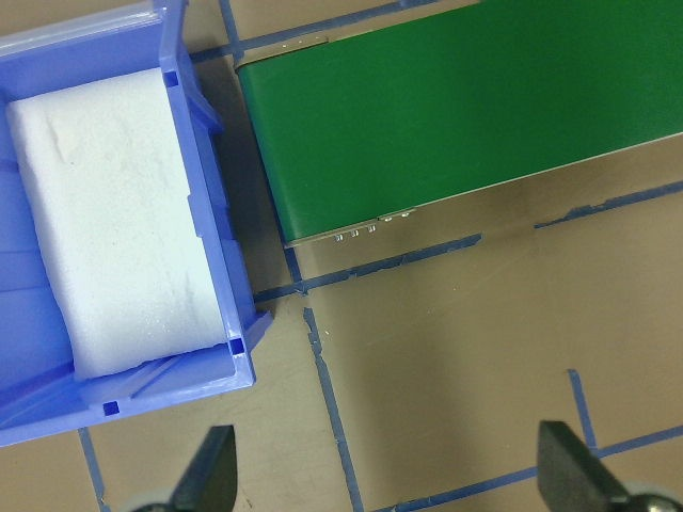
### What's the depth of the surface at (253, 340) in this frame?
40.6 cm

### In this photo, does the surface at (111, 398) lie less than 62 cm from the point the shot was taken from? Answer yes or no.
yes

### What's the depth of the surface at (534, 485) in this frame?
49.5 cm

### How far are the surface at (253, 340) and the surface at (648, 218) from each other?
40.2 cm

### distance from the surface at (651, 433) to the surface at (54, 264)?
60.0 cm

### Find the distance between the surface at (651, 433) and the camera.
49.6 cm

